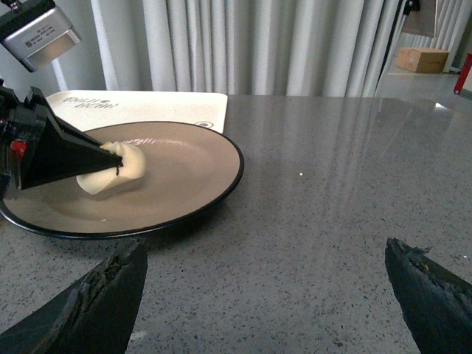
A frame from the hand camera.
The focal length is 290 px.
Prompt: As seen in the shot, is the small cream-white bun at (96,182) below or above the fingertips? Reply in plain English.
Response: The small cream-white bun at (96,182) appears above the fingertips in the shot.

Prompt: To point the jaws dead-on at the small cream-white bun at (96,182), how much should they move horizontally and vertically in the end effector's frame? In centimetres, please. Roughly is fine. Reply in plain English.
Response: Move the gripper 14 cm left and 7 cm down.

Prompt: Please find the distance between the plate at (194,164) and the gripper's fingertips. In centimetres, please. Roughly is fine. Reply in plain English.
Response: Around 25 cm, I'd say.

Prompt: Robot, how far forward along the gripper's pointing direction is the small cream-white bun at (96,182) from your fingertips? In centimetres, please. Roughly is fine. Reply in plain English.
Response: Approx. 17 cm.

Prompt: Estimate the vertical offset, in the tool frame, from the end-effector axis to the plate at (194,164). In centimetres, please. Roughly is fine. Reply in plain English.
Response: For the arm to point straight at the plate at (194,164), its up/down shift in the gripper's own frame is 9 cm down.

